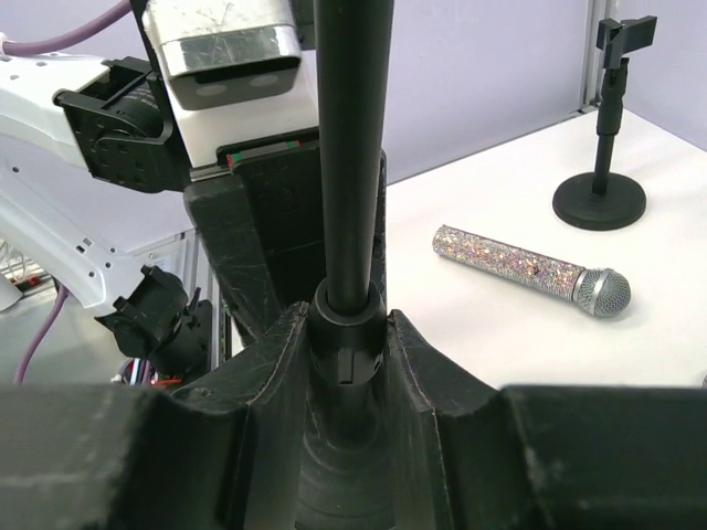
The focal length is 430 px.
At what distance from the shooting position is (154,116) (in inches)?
9.94

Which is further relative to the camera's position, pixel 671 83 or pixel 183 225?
pixel 183 225

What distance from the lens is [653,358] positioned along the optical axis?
0.411m

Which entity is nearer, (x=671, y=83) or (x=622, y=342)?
(x=622, y=342)

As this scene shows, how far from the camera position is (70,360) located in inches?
25.13

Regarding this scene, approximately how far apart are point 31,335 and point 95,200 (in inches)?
9.60

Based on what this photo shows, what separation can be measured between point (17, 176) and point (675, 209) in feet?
2.376

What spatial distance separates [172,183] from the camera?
25.5 centimetres

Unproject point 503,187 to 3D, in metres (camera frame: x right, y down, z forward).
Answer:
(0.223, -0.116, 0.650)

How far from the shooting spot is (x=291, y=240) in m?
0.175

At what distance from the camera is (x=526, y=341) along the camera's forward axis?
1.511 ft

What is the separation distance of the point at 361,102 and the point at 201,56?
0.260 ft

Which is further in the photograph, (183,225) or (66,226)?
(183,225)

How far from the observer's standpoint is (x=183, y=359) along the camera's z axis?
532mm

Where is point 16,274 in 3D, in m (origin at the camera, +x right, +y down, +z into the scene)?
(-0.649, 0.019, 0.819)

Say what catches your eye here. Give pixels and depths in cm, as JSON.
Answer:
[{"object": "small stand", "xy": [602, 188], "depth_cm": 55.3}, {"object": "silver microphone", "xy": [530, 266], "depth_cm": 48.3}]

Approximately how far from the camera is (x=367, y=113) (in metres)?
0.073

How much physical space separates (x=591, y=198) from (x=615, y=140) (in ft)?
0.539
